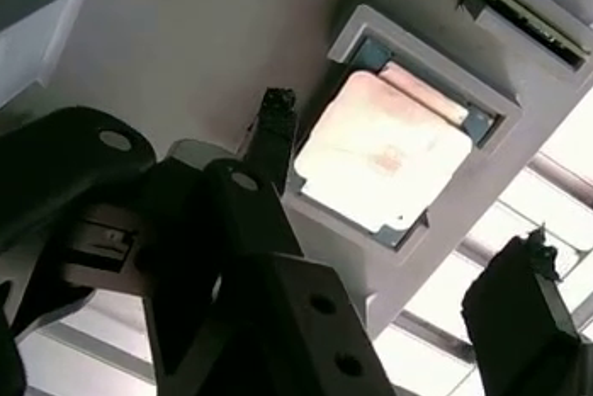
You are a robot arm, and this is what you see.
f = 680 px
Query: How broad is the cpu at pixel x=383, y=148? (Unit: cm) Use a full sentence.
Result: The breadth of the cpu at pixel x=383, y=148 is about 4.2 centimeters.
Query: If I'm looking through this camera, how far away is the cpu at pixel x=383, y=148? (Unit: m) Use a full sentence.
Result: The cpu at pixel x=383, y=148 is at a depth of 0.199 meters.
